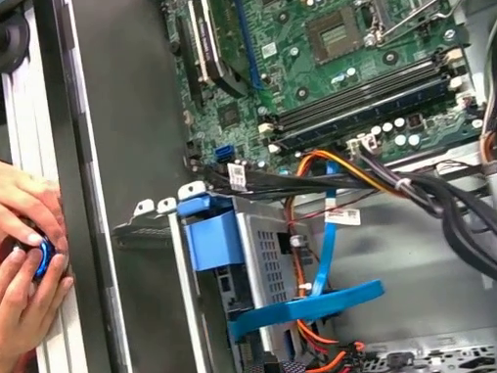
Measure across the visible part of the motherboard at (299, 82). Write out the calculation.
True size ~ 26.7 cm
Edge pixels: (178, 82), (470, 82)
Size in pixels = 470 - 178 = 292 px
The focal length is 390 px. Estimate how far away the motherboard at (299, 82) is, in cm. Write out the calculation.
Depth = focal length * true size / size in pixels = 390 * 26.7 / 292 = 35.7 cm
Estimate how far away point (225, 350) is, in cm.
21.2
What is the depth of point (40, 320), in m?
0.46
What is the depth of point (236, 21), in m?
0.35
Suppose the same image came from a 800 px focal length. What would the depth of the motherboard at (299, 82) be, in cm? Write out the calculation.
Depth = focal length * true size / size in pixels = 800 * 26.7 / 292 = 73.2 cm
